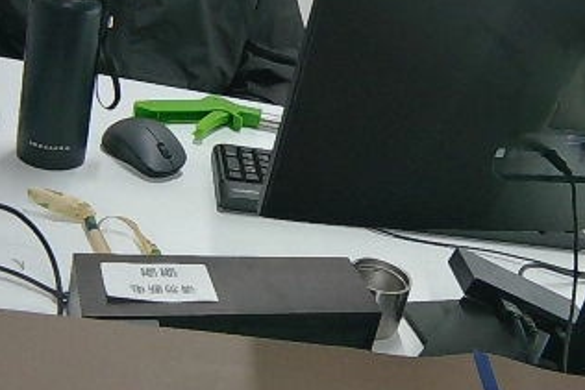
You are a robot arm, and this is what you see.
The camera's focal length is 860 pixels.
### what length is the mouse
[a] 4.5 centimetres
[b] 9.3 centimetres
[b] 9.3 centimetres

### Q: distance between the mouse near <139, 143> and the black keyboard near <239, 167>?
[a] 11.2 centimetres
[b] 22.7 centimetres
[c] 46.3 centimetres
[a] 11.2 centimetres

